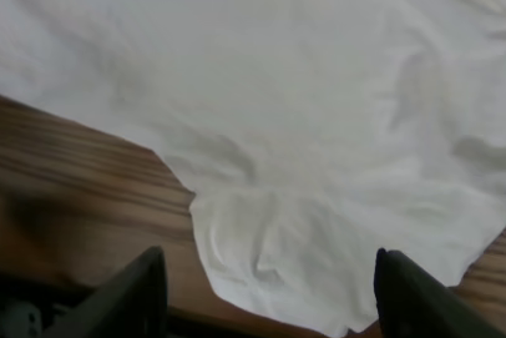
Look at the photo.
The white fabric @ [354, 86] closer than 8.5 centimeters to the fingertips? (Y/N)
N
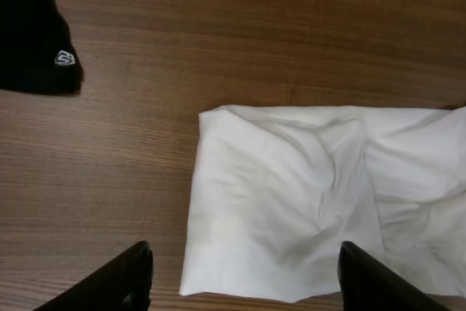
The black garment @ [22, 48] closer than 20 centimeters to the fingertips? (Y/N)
N
